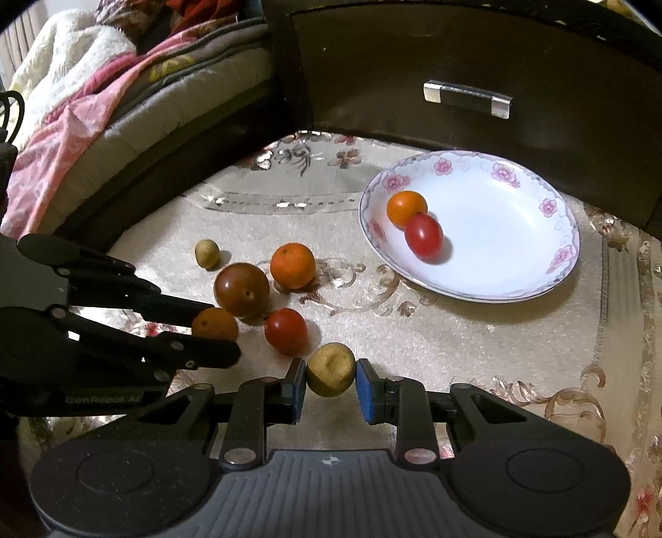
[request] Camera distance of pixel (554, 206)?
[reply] Approximately 8.1 inches
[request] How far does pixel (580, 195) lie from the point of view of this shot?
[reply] Approximately 8.9 inches
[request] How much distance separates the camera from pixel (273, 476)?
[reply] Approximately 2.0 inches
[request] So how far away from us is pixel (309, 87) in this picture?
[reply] Approximately 13.7 inches
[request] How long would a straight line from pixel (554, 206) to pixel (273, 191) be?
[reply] Approximately 11.3 inches
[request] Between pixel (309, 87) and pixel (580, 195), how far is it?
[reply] Approximately 14.1 inches
